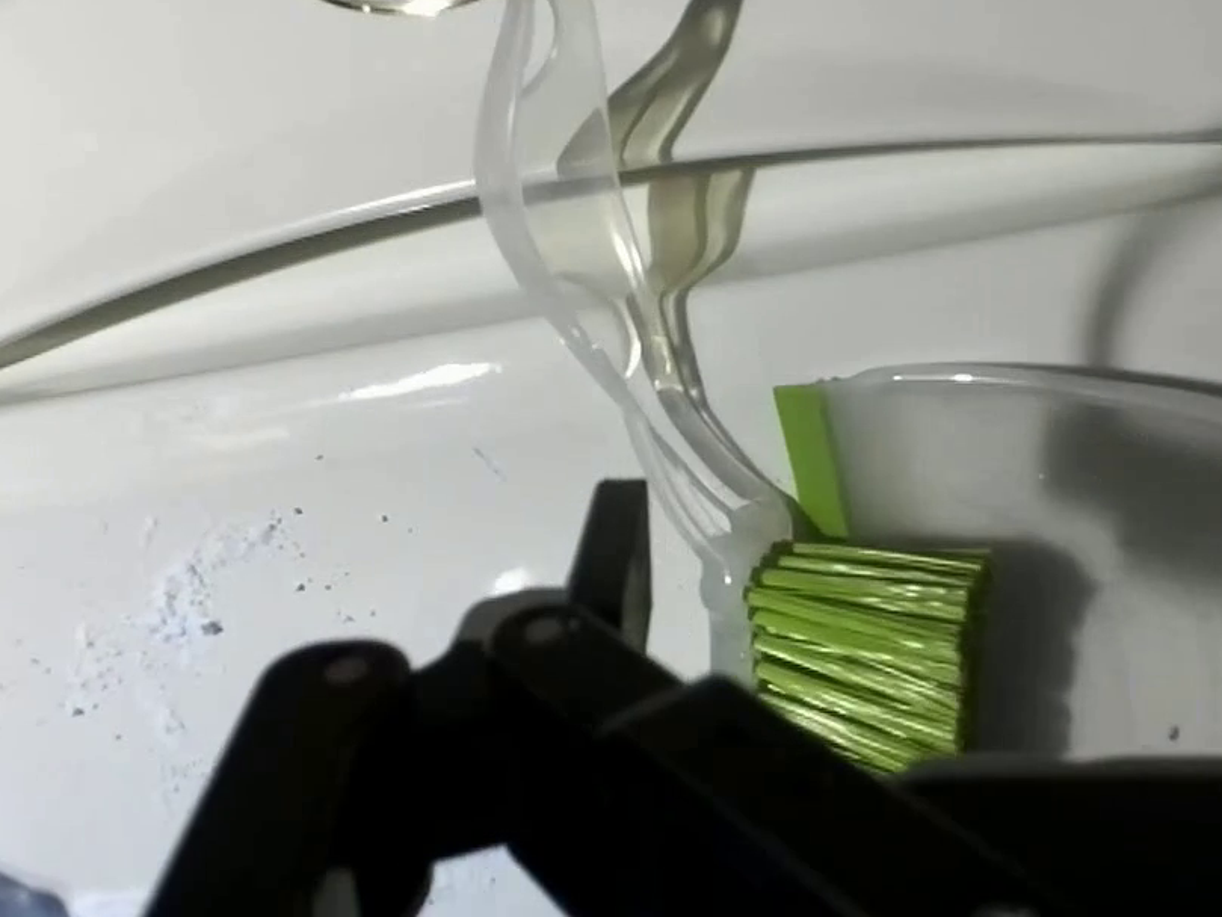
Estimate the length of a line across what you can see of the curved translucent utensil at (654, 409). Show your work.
Real size ≈ 17.1 cm
Edge pixels: (504, 15), (747, 650)
Apparent size = √((747 - 504)² + (650 - 15)²) = 680 px
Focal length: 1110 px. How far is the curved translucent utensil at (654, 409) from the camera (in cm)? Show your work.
Distance from the camera = focal length × real size / apparent size = 1110 × 17.1 / 680 = 27.9 cm
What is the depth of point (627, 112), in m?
0.271
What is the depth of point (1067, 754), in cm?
27.9
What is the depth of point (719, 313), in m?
0.265
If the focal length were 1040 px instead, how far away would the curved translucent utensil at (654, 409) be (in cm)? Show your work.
Distance from the camera = focal length × real size / apparent size = 1040 × 17.1 / 680 = 26.2 cm
